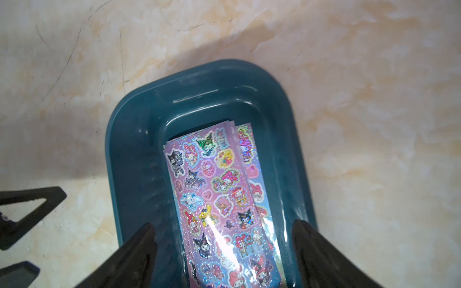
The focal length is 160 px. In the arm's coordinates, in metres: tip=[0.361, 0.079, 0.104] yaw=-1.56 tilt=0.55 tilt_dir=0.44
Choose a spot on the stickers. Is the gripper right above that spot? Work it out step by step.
Stickers: pixel (220, 194)
Where the gripper would land: (244, 191)
Offset right in the picture ≈ -0.026 m
Offset up in the picture ≈ -0.005 m
Picture right, in the arm's axes = (cos(yaw), sin(yaw)) = (cos(-1.56), sin(-1.56)) = (0.011, -1.000)
Picture up, in the arm's axes = (-sin(yaw), cos(yaw)) = (1.000, 0.011)
Move = offset right * picture right + offset up * picture up = -0.026 * (0.011, -1.000) + (-0.005) * (1.000, 0.011) = (-0.005, 0.026) m
Goal = tip + move = (0.361, 0.079) + (-0.005, 0.026) = (0.356, 0.105) m
Length of the move = sqrt((-0.005)^2 + 0.026^2) = 0.026 m
Lined up (within 0.02 m)? 0.026 >= 0.02, so no
